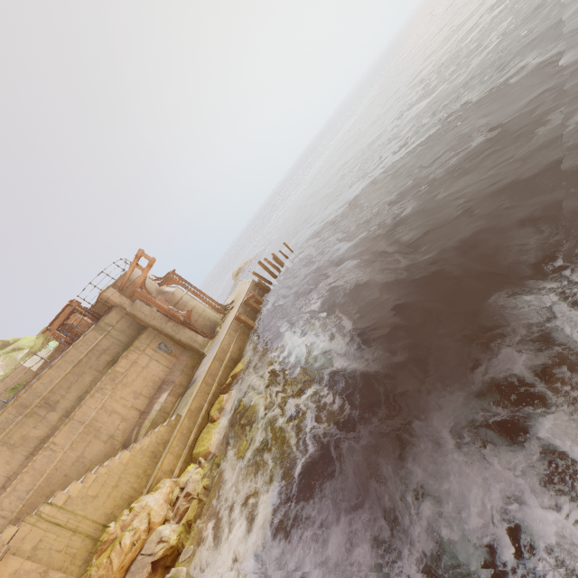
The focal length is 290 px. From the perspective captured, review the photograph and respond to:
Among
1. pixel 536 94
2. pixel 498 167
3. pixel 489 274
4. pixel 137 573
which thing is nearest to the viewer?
pixel 489 274

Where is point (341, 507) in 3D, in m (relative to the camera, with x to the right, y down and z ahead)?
(1.12, 4.61, 6.11)

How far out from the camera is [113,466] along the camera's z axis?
33.6ft

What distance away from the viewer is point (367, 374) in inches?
321

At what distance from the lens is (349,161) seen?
36.1 m

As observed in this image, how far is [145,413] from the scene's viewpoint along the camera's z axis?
14.3 metres

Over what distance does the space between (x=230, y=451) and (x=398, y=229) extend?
38.6ft

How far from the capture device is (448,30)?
3806 cm

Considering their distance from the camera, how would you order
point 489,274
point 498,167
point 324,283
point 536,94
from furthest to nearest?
point 324,283 > point 536,94 > point 498,167 > point 489,274

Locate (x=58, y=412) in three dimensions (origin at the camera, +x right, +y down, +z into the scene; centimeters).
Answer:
(-992, 530, 1243)

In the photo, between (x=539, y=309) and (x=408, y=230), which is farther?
(x=408, y=230)

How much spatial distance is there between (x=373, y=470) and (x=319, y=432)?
6.05 feet

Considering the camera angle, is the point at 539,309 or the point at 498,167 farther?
the point at 498,167

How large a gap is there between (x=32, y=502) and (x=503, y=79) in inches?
1042

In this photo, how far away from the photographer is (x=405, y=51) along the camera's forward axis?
240 feet

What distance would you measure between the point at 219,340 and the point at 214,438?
20.3ft

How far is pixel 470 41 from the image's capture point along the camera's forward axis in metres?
24.1

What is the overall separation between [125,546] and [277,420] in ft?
18.7

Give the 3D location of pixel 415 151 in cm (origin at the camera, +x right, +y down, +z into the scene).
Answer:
(779, -846, 1775)

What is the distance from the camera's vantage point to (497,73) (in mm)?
14992

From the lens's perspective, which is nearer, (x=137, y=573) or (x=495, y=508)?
(x=495, y=508)

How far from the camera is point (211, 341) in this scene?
18.7 metres

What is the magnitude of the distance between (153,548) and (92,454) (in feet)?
18.3
